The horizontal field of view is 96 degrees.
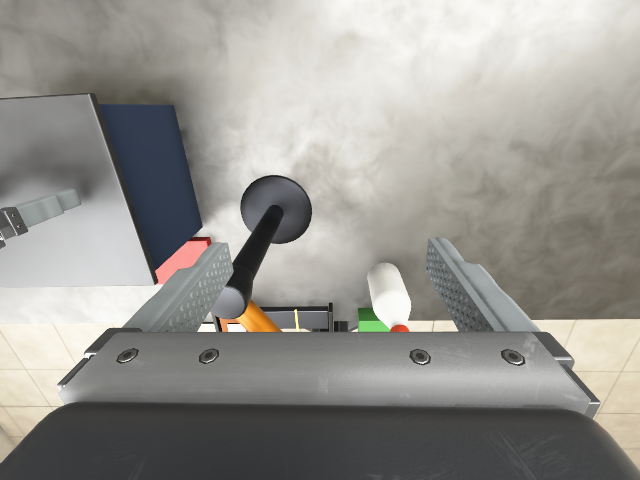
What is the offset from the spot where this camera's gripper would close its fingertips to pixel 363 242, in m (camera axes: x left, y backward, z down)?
(-0.082, -0.402, -0.004)

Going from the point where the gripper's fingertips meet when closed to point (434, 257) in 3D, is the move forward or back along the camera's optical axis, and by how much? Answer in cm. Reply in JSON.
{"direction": "back", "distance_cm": 1.9}

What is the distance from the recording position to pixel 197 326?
12.4cm

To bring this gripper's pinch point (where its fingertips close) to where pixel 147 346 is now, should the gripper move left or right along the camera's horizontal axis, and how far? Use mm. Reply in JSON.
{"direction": "left", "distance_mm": 48}

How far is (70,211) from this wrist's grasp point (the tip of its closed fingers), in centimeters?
37.2

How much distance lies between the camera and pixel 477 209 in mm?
527

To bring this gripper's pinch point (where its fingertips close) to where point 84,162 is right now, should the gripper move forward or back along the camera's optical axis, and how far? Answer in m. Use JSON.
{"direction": "forward", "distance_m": 0.166}

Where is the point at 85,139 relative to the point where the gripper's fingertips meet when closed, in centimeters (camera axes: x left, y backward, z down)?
(26.5, -15.5, -12.1)

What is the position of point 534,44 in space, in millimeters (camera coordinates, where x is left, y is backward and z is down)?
(-313, -419, -285)

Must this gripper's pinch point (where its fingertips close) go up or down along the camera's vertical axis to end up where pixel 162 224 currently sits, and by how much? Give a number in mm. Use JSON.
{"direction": "up", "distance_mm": 32}

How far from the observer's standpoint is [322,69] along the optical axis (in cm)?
44.4

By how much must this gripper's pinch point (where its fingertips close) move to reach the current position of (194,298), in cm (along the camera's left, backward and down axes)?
(5.8, 4.0, 1.6)

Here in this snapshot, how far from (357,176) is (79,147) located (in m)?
0.387

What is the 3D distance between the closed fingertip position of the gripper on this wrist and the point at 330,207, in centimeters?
38.2

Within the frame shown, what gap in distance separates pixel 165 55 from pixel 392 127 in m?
0.375

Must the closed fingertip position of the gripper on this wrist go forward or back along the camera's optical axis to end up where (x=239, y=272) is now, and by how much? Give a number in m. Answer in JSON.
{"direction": "forward", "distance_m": 0.145}

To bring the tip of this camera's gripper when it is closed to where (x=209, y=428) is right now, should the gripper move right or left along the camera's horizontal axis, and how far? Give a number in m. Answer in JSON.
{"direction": "left", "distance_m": 0.024}

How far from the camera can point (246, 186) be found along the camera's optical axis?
529 mm

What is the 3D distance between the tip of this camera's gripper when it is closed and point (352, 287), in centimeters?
46.2

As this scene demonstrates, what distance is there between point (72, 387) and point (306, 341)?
0.053 m
